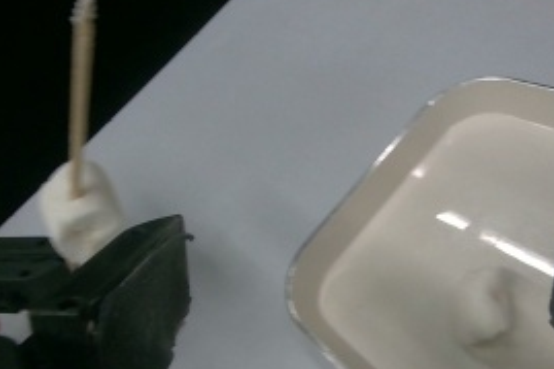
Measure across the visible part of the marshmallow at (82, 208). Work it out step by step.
True size ≈ 2.4 cm
Edge pixels: (48, 226), (112, 194)
Apparent size = √((112 - 48)² + (226 - 194)²) = 72 px
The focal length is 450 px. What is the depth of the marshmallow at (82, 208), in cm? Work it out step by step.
Depth = focal length · true size / apparent size = 450 · 2.4 / 72 = 15.0 cm
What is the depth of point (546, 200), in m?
0.19
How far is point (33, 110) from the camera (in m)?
0.60
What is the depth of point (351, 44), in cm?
32.3
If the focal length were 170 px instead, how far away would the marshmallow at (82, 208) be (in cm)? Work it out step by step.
Depth = focal length · true size / apparent size = 170 · 2.4 / 72 = 5.7 cm
